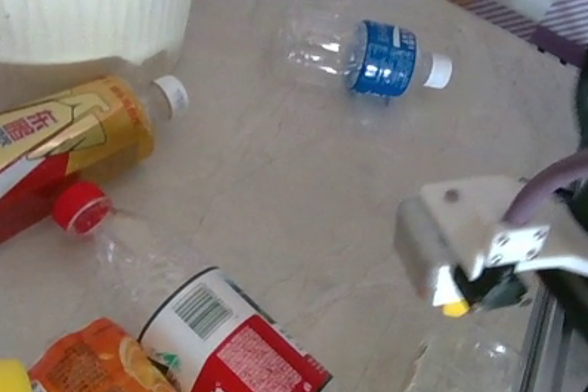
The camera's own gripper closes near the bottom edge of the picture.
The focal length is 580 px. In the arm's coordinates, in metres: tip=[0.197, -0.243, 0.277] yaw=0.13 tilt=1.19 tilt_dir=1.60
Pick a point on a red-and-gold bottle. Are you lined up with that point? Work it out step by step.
Red-and-gold bottle: pixel (16, 161)
Spot straight below the gripper: below the image
Gap right in the image ~ -0.131 m
Gap up in the image ~ 0.189 m
Image right, in the arm's axes = (cos(yaw), sin(yaw)) = (cos(0.13), sin(0.13)) = (0.992, 0.130)
Image up, in the arm's axes = (-sin(yaw), cos(yaw)) = (-0.130, 0.992)
Move = gap right * image right + gap up * image up = -0.131 * (0.992, 0.130) + 0.189 * (-0.130, 0.992) = (-0.155, 0.170) m
Goal = tip + move = (0.197, -0.243) + (-0.155, 0.170) = (0.042, -0.073) m
Distance to move = sqrt((-0.155)**2 + 0.170**2) = 0.230 m
Lined up (within 0.02 m)? 0.230 >= 0.02, so no
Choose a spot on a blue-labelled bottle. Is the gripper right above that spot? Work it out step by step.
Blue-labelled bottle: pixel (371, 58)
Spot straight below the gripper: below the image
Gap right in the image ~ 0.096 m
Gap up in the image ~ 0.364 m
Image right, in the arm's axes = (cos(yaw), sin(yaw)) = (cos(0.13), sin(0.13)) = (0.992, 0.130)
Image up, in the arm's axes = (-sin(yaw), cos(yaw)) = (-0.130, 0.992)
Move = gap right * image right + gap up * image up = 0.096 * (0.992, 0.130) + 0.364 * (-0.130, 0.992) = (0.048, 0.374) m
Goal = tip + move = (0.197, -0.243) + (0.048, 0.374) = (0.245, 0.131) m
Distance to move = sqrt(0.048**2 + 0.374**2) = 0.377 m
Lined up (within 0.02 m)? 0.377 >= 0.02, so no
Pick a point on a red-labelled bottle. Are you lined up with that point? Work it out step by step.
Red-labelled bottle: pixel (241, 369)
Spot straight below the gripper: below the image
Gap right in the image ~ 0.008 m
Gap up in the image ~ 0.084 m
Image right, in the arm's axes = (cos(yaw), sin(yaw)) = (cos(0.13), sin(0.13)) = (0.992, 0.130)
Image up, in the arm's axes = (-sin(yaw), cos(yaw)) = (-0.130, 0.992)
Move = gap right * image right + gap up * image up = 0.008 * (0.992, 0.130) + 0.084 * (-0.130, 0.992) = (-0.003, 0.084) m
Goal = tip + move = (0.197, -0.243) + (-0.003, 0.084) = (0.194, -0.159) m
Distance to move = sqrt((-0.003)**2 + 0.084**2) = 0.084 m
Lined up (within 0.02 m)? 0.084 >= 0.02, so no
